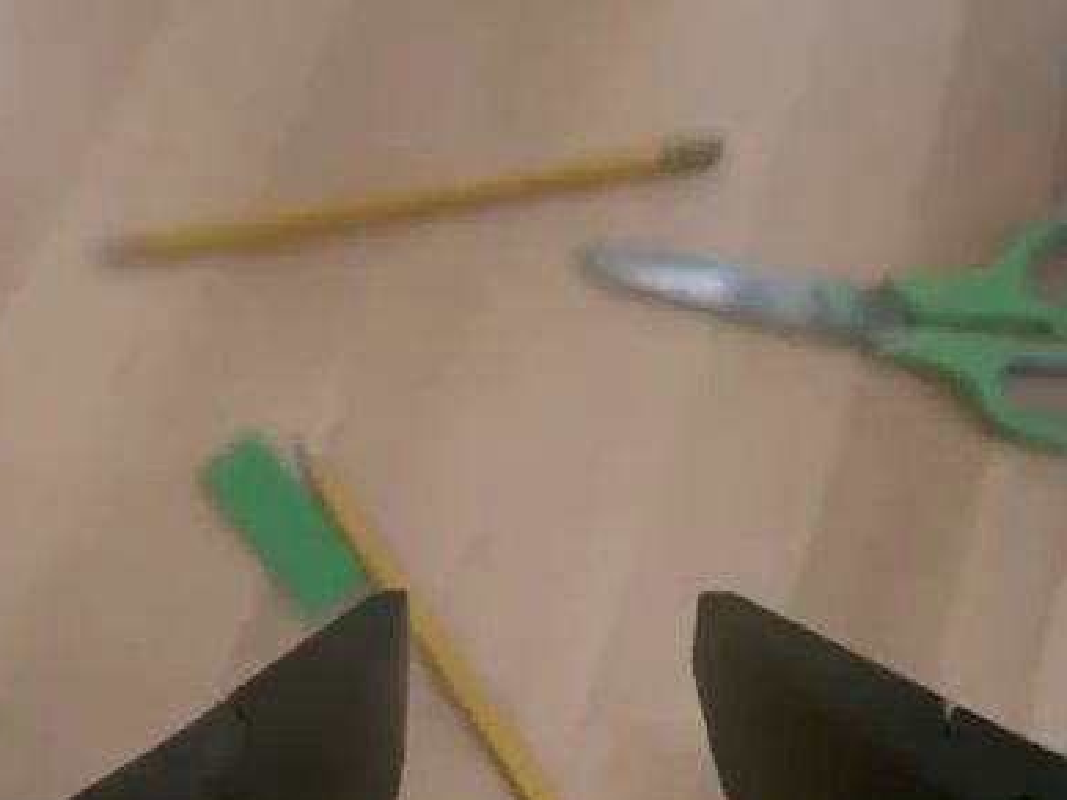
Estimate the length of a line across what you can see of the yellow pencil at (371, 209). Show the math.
Physical size ≈ 18.2 cm
Endpoints: (117, 253), (721, 149)
Size in pixels = √((721 − 117)² + (253 − 149)²) = 613 px
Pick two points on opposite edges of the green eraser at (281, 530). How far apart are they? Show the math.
Physical size ≈ 2.1 cm
Endpoints: (256, 551), (318, 501)
Size in pixels = √((318 − 256)² + (551 − 501)²) = 80 px
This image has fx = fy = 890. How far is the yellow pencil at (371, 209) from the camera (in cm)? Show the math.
Distance = focal length × physical size ÷ size in pixels = 890 × 18.2 ÷ 613 = 26.4 cm
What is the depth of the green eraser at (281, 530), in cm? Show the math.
Distance = focal length × physical size ÷ size in pixels = 890 × 2.1 ÷ 80 = 23.4 cm
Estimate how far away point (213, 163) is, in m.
0.25
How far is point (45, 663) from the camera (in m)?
0.22
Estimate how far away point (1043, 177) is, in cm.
29.4
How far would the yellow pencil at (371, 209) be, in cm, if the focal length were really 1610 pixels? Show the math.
Distance = focal length × physical size ÷ size in pixels = 1610 × 18.2 ÷ 613 = 47.8 cm
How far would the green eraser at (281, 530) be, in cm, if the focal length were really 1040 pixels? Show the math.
Distance = focal length × physical size ÷ size in pixels = 1040 × 2.1 ÷ 80 = 27.3 cm
